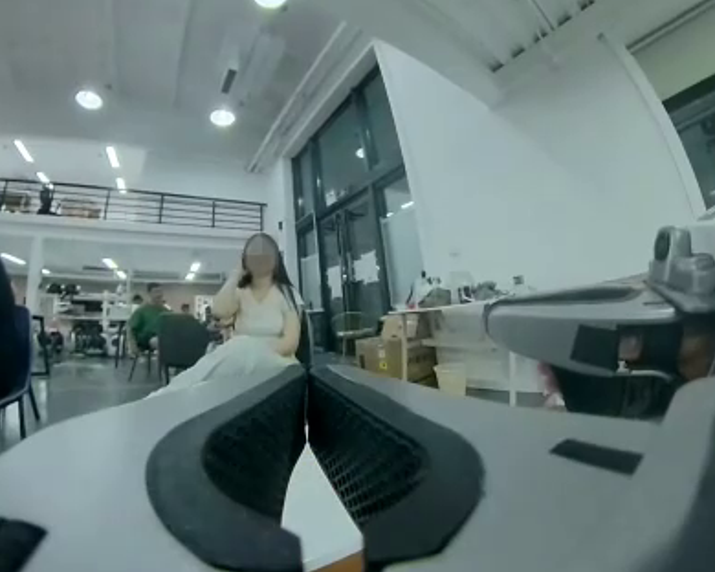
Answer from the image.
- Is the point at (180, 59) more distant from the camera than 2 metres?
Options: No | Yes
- Yes
